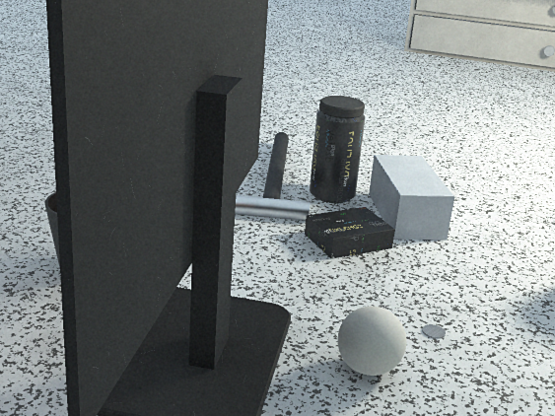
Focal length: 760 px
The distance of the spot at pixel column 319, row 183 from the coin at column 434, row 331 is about 35.0 centimetres.
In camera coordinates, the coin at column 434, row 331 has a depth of 82.8 centimetres.
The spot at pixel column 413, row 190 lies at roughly 102.1 centimetres from the camera.
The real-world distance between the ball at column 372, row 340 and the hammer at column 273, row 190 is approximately 41.2 centimetres.
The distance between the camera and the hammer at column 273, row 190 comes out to 108.8 centimetres.
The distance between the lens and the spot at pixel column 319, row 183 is 111.5 centimetres.
